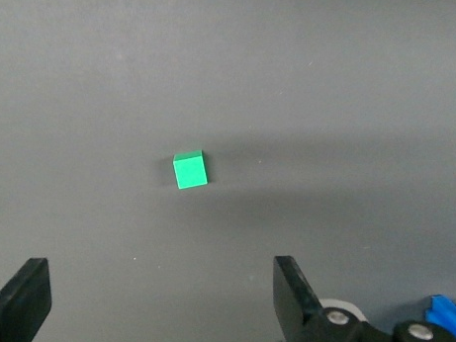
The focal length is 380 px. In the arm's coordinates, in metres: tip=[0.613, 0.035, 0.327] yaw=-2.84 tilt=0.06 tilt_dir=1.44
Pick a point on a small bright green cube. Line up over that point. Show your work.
Small bright green cube: at (189, 167)
Where the gripper would land: (186, 148)
Gap right in the picture ≈ 0.004 m
Gap up in the picture ≈ -0.016 m
Picture right, in the arm's axes = (cos(yaw), sin(yaw)) = (cos(-2.84), sin(-2.84)) = (-0.955, -0.297)
Picture up, in the arm's axes = (-sin(yaw), cos(yaw)) = (0.297, -0.955)
Move = gap right × picture right + gap up × picture up = 0.004 × (-0.955, -0.297) + (-0.016) × (0.297, -0.955) = (-0.009, 0.014) m
Target = tip + move = (0.613, 0.035) + (-0.009, 0.014) = (0.604, 0.049) m
Distance to move = √((-0.009)² + 0.014²) = 0.017 m
Lined up already (within 0.02 m)? 0.017 < 0.02, so yes
